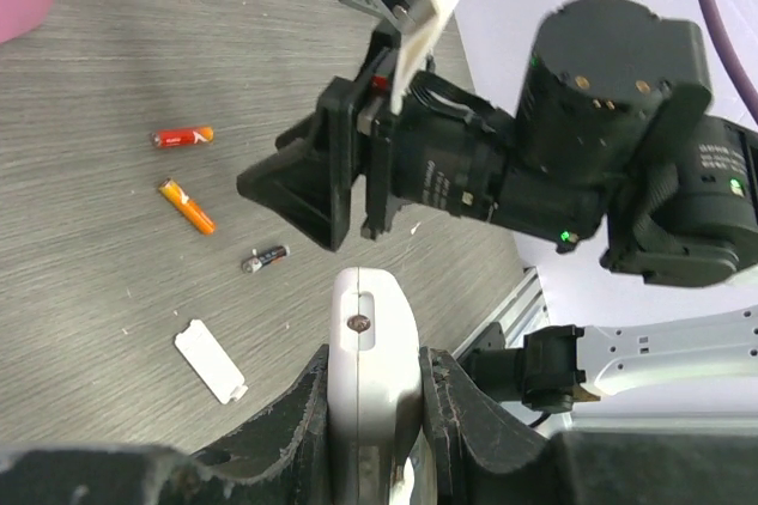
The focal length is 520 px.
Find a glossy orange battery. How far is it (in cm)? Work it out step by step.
Pixel: (171, 188)
Opposite edges: (164, 183), (213, 232)
Apparent span = sqrt((213 - 164)**2 + (232 - 183)**2) = 69 px
Actual span ~ 4.3 cm
Distance = focal length * actual span / apparent span = 520 * 4.3 / 69 = 32.4 cm
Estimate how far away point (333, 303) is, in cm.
12.0
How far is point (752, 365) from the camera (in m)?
0.423
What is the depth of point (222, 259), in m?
0.361
